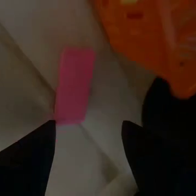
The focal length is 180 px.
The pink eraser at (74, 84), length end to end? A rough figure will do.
0.05 meters.
